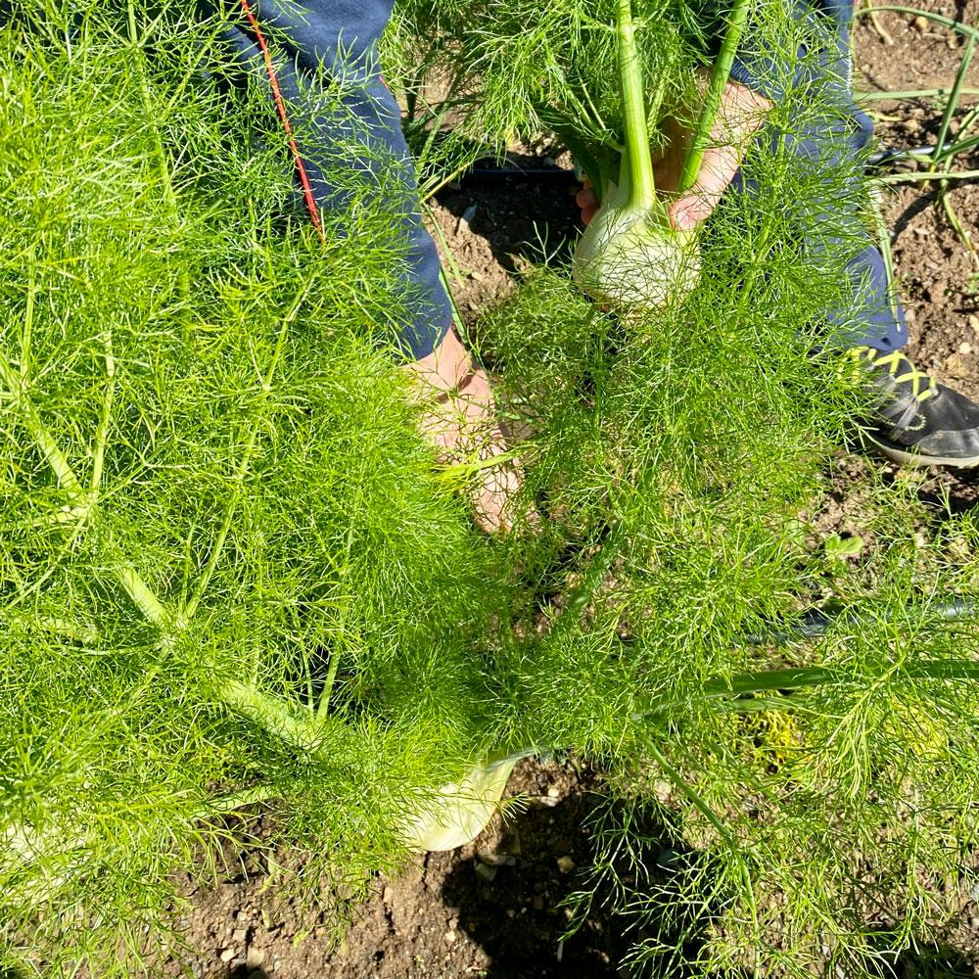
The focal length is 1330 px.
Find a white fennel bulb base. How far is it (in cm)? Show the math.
Position in the image: (636, 258)
Edge pixels: (578, 245), (699, 273)
Size in pixels = √((699 − 578)² + (273 − 245)²) = 124 px
Real size ≈ 9.5 cm
Distance from the camera = focal length × real size / size in pixels = 1330 × 9.5 / 124 = 101.9 cm
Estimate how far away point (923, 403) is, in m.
1.148
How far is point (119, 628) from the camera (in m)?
0.808
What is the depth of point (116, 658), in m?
0.811
